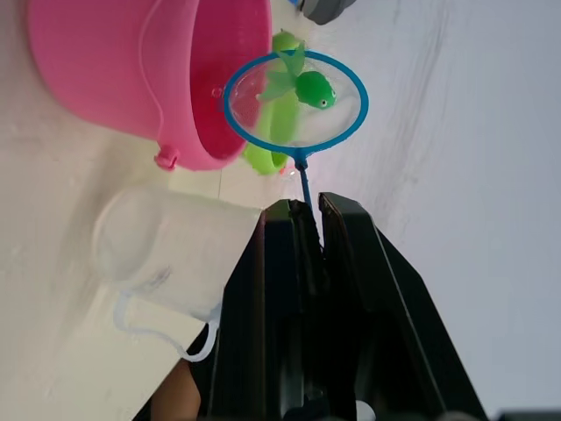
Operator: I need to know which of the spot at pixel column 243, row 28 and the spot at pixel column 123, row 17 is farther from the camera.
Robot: spot at pixel column 243, row 28
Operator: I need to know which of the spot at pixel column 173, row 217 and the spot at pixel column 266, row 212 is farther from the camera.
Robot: spot at pixel column 173, row 217
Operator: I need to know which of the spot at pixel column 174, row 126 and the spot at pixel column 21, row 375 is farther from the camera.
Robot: spot at pixel column 21, row 375
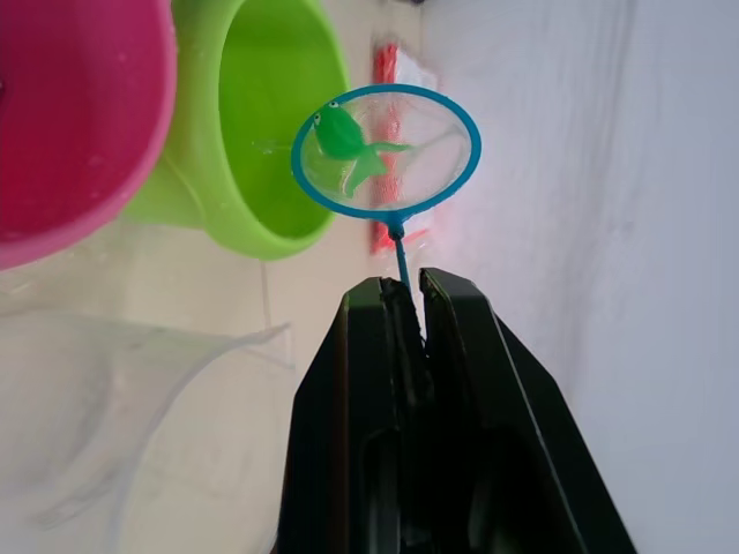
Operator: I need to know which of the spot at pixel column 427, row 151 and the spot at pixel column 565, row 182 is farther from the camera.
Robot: spot at pixel column 565, row 182
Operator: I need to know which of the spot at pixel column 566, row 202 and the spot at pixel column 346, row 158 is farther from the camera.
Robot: spot at pixel column 566, row 202
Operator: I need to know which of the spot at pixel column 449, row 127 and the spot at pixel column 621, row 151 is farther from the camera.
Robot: spot at pixel column 621, row 151
